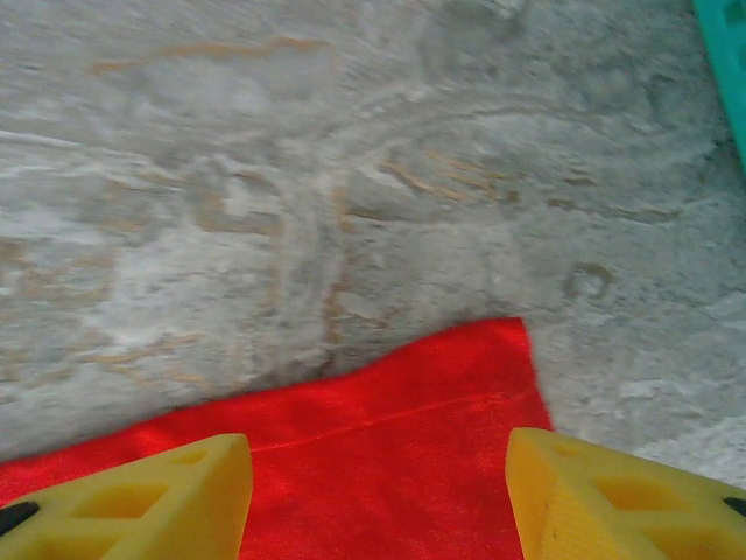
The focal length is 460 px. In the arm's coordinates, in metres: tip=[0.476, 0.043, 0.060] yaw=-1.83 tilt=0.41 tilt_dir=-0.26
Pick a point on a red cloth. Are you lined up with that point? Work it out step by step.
Red cloth: at (379, 460)
Spot straight below the gripper: (378, 400)
Error right in the picture: about 0.000 m
Error up in the picture: about -0.018 m
Picture right, in the arm's axes = (cos(yaw), sin(yaw)) = (cos(-1.83), sin(-1.83)) = (-0.256, -0.967)
Picture up, in the arm's axes = (-sin(yaw), cos(yaw)) = (0.967, -0.256)
Move = error right * picture right + error up * picture up = 0.000 * (-0.256, -0.967) + (-0.018) * (0.967, -0.256) = (-0.017, 0.005) m
Goal = tip + move = (0.476, 0.043) + (-0.017, 0.005) = (0.459, 0.048) m
Distance to move = sqrt((-0.017)^2 + 0.005^2) = 0.018 m
Lined up (within 0.02 m)? 0.018 < 0.02, so yes
